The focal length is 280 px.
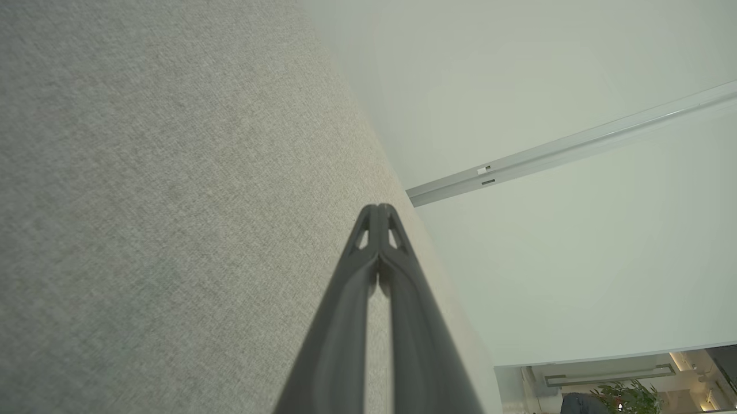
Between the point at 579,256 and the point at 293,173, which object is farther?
the point at 579,256

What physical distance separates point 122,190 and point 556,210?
2.936ft

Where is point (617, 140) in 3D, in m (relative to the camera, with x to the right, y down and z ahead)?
(0.572, -0.131, 0.626)

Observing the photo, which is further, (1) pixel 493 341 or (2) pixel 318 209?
(1) pixel 493 341

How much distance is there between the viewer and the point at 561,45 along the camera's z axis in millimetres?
543

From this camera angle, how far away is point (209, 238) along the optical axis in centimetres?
14.9

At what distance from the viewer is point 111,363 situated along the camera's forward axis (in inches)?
4.10

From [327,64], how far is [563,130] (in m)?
0.579

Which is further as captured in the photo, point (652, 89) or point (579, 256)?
point (579, 256)

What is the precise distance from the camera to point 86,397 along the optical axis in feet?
0.313

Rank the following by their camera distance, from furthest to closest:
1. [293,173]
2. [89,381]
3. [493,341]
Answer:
[493,341] > [293,173] > [89,381]

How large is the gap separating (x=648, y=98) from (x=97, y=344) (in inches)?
34.22

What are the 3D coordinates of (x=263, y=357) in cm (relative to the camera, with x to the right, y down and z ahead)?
(-6.1, 9.3, 15.8)

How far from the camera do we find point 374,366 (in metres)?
0.236

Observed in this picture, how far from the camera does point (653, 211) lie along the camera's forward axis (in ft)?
2.302

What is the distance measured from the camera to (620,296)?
0.872m

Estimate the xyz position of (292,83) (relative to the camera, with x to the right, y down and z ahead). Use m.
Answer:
(-0.073, -0.107, 0.261)

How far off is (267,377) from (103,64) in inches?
7.28

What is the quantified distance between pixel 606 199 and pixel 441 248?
46.1cm

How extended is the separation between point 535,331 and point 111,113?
4.292 feet

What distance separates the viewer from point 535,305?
967mm

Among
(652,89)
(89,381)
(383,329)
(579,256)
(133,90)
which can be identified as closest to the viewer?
(89,381)

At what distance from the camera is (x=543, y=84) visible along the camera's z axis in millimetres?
591
